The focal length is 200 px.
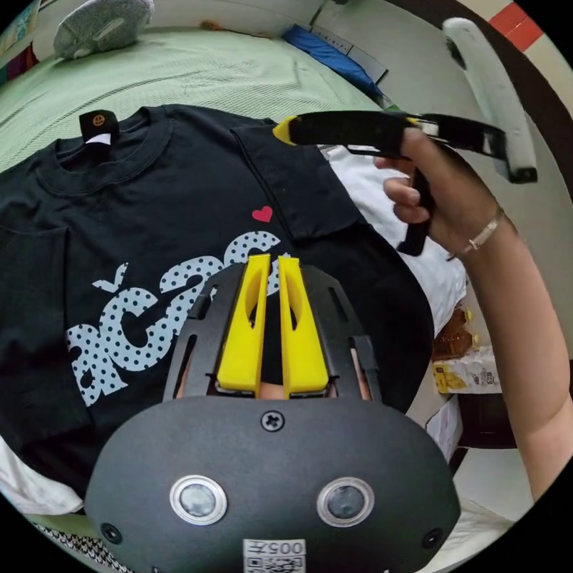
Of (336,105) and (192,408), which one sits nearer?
(192,408)

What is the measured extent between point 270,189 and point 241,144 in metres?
0.11

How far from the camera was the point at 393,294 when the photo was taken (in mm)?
332

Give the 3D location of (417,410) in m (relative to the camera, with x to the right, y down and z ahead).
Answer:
(1.066, 1.030, 1.253)

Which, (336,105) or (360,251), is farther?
(336,105)

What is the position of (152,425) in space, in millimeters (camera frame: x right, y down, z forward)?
(-39, 43, 44)

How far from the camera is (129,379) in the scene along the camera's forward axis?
0.18 metres

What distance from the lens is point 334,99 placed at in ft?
1.84

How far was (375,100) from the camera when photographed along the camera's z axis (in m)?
0.91

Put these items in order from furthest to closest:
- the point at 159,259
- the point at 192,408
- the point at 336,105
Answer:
the point at 336,105 > the point at 159,259 > the point at 192,408

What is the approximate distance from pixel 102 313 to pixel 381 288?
1.391ft

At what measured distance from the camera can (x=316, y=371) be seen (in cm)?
7.0

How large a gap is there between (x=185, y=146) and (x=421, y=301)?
50.0 centimetres

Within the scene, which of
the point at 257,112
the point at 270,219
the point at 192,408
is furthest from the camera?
the point at 257,112

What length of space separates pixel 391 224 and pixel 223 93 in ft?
1.61

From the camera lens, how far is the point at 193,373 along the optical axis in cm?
6.4

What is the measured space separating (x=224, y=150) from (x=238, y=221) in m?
0.15

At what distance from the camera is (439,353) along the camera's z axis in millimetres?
1310

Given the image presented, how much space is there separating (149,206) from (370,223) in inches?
14.37

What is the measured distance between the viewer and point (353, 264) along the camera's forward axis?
0.34 meters

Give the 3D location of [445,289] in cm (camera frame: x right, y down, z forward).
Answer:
(35.8, 1.4, 36.8)

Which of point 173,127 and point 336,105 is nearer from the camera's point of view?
point 173,127

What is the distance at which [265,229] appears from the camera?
0.29 m
